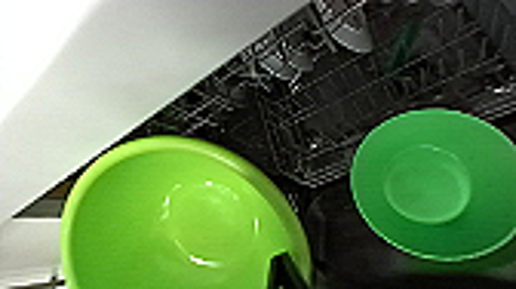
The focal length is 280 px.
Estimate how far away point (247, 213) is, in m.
0.173
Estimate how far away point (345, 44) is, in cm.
55.4
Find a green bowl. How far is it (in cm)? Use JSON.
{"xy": [179, 219], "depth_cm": 18.4}
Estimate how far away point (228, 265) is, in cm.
17.7
